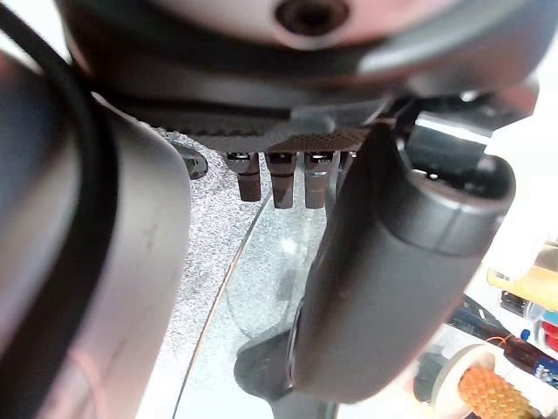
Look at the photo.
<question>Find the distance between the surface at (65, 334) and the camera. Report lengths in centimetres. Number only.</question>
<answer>5.6</answer>
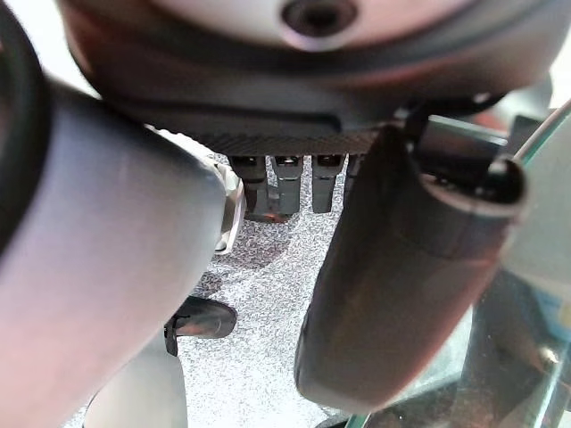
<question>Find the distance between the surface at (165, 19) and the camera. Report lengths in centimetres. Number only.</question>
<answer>4.4</answer>
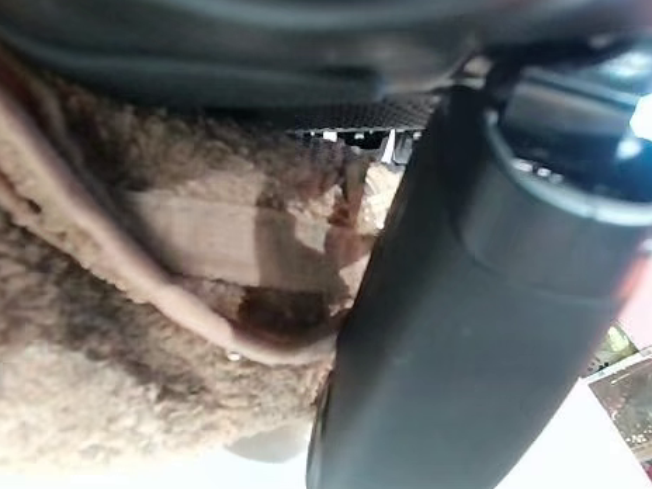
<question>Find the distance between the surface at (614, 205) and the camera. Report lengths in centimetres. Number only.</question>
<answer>5.2</answer>
